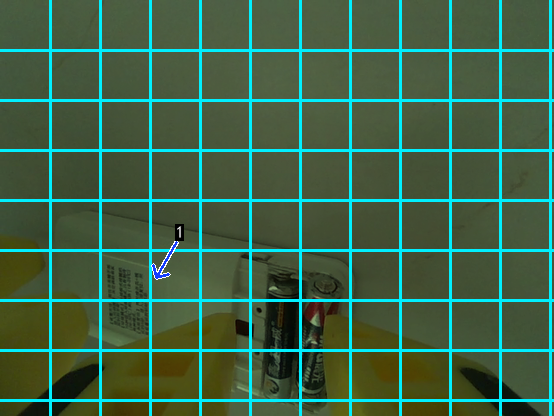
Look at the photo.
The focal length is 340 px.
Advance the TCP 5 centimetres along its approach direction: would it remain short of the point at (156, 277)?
no
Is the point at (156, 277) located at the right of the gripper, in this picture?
no
